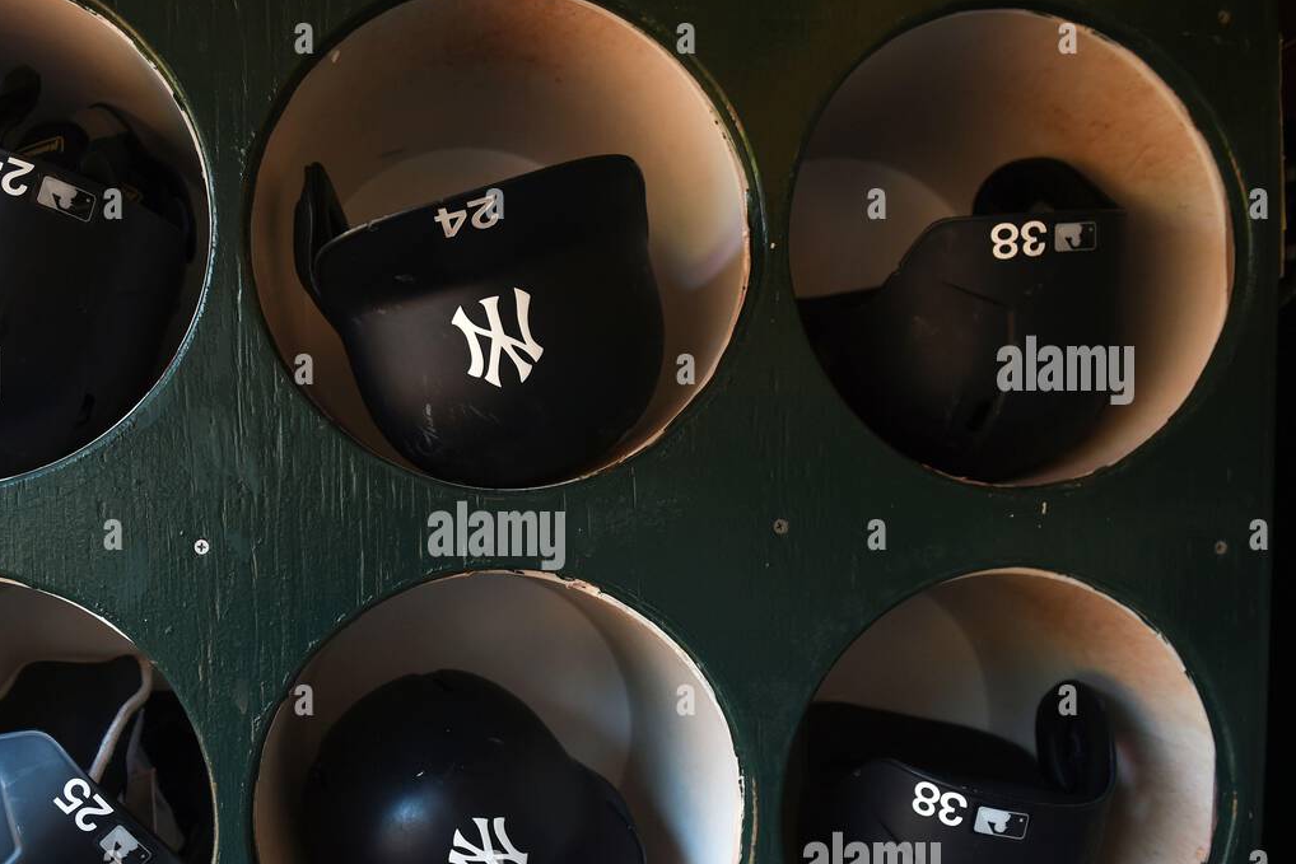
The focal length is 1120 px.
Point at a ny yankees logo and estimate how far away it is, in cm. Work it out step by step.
Location: (500, 340)
Edges: (494, 297), (500, 387)
Apparent size = sqrt((500 - 494)**2 + (387 - 297)**2) = 90 px
Actual size ~ 5.2 cm
Distance from the camera = focal length * actual size / apparent size = 1120 * 5.2 / 90 = 64.7 cm
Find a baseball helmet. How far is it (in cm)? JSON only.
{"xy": [5, 280], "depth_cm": 64.1}
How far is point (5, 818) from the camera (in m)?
0.657
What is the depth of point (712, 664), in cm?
70.3
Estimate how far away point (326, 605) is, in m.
0.682
